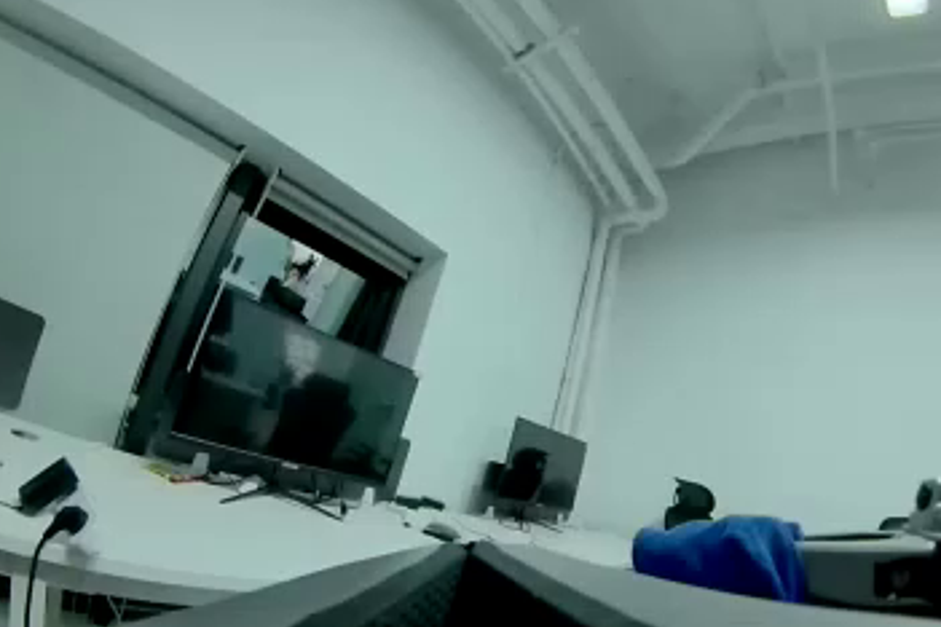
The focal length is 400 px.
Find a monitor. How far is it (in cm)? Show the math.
Position in the image: (285, 392)
Edge pixels: (271, 471), (323, 336)
Size in pixels = sqrt((323 - 271)^2 + (471 - 336)^2) = 145 px
Actual size ≈ 37.2 cm
Depth = focal length * actual size / size in pixels = 400 * 37.2 / 145 = 102.6 cm
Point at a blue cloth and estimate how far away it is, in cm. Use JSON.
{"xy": [743, 555], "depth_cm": 18.6}
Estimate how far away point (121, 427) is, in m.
0.958
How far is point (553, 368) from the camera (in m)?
2.209
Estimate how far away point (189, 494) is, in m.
0.762
